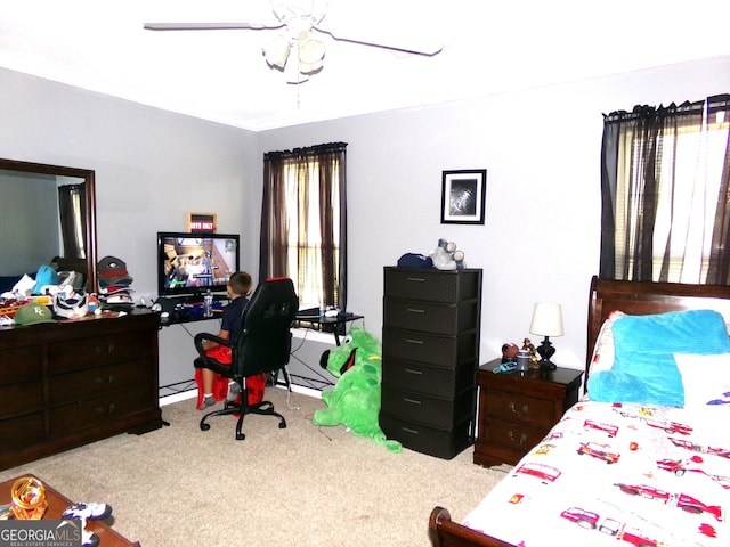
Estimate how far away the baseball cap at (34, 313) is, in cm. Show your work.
Edge pixels: (14, 318), (53, 312)
Actual span ≈ 23.7 cm
Span in the image = √((53 − 14)² + (318 − 312)²) = 39 px
Focal length ≈ 510 px
Depth = focal length × actual span ÷ span in the image = 510 × 23.7 ÷ 39 = 309.9 cm
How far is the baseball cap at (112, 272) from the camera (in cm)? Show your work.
Edge pixels: (98, 278), (132, 278)
Actual span ≈ 25.8 cm
Span in the image = 132 − 98 = 34 px
Depth = focal length × actual span ÷ span in the image = 510 × 25.8 ÷ 34 = 387.0 cm
